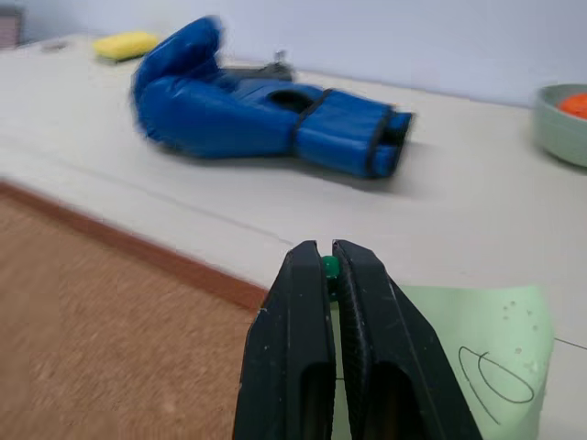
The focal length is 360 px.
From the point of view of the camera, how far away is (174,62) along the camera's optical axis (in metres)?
0.336

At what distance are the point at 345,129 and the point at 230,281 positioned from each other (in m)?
0.167

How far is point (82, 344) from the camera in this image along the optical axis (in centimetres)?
18.5

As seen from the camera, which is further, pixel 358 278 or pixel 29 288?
pixel 29 288

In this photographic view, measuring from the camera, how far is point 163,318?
7.81 inches

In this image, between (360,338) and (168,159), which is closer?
(360,338)

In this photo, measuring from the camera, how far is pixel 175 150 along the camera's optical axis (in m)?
0.374

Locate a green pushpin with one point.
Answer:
(330, 267)

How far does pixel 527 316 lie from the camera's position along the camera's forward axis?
100 mm

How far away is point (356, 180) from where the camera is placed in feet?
1.087

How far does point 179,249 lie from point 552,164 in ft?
1.215

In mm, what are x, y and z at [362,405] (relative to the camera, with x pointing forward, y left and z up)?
(62, -13, -32)

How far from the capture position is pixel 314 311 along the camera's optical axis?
0.220ft

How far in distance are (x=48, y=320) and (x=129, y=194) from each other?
13.5 cm

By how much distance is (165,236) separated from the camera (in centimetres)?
26.3

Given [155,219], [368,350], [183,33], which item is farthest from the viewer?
[183,33]

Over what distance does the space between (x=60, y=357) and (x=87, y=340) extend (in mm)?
13

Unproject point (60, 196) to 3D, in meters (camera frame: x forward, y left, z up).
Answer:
(0.308, 0.195, 0.018)
